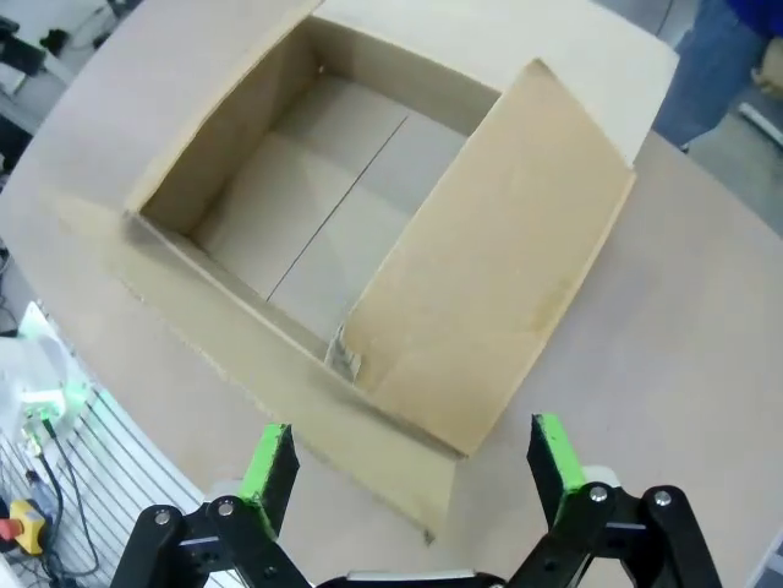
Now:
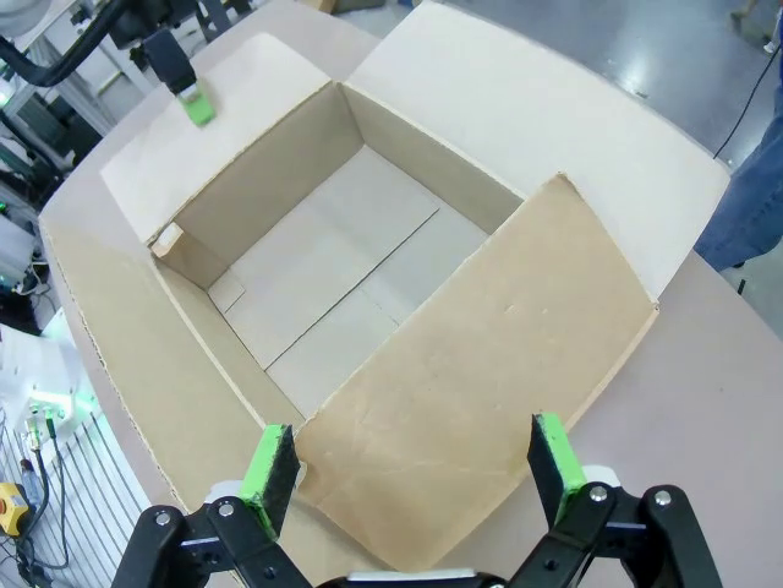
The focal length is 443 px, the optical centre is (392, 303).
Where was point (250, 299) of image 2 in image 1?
[237, 235]
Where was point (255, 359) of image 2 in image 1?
[255, 291]
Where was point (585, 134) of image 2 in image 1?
[543, 28]
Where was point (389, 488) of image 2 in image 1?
[438, 363]
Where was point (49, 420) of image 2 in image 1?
[46, 421]
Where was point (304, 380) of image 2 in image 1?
[309, 300]
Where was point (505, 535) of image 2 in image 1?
[533, 407]
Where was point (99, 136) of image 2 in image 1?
[26, 134]
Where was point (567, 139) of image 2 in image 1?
[527, 34]
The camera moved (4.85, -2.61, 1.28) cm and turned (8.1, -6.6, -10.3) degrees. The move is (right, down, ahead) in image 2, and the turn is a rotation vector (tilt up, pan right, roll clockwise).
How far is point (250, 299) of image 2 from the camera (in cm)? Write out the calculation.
Match in image 1: (237, 235)
Lens distortion: too large to triangulate
Depth ≈ 44.3 cm
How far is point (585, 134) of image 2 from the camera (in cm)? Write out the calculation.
Match in image 1: (543, 28)
Lens distortion: too large to triangulate
Depth ≈ 30.1 cm
